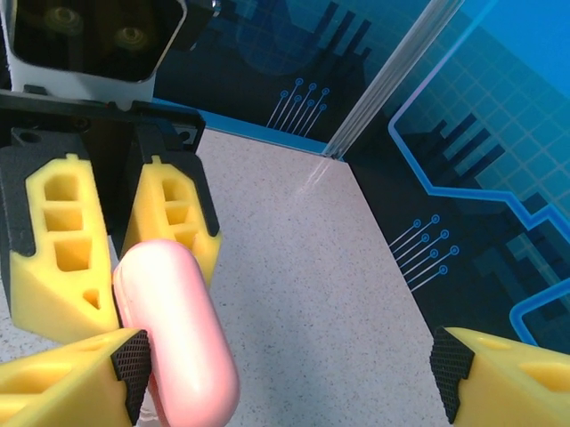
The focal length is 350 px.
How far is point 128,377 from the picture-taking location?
82 millimetres

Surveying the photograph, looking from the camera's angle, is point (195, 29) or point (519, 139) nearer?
point (195, 29)

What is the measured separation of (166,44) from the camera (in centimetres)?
11.7

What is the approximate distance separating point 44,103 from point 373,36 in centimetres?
75.1

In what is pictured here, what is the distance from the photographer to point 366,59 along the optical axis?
771 mm

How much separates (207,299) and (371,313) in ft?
1.831

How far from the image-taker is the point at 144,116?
14.8 centimetres

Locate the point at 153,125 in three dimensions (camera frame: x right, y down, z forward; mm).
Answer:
(-55, -38, 145)

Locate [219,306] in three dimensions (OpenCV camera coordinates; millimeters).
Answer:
(-93, 124, 484)

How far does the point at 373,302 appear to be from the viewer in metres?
0.636

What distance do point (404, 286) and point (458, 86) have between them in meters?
0.408

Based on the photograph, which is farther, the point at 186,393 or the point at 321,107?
the point at 321,107

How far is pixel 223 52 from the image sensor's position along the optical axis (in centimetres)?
68.4

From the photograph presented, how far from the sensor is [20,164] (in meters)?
0.108

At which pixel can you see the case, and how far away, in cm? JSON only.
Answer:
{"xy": [178, 334], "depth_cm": 9.5}

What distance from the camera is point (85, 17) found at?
100 mm

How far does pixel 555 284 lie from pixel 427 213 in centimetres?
24.8

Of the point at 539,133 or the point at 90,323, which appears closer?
the point at 90,323
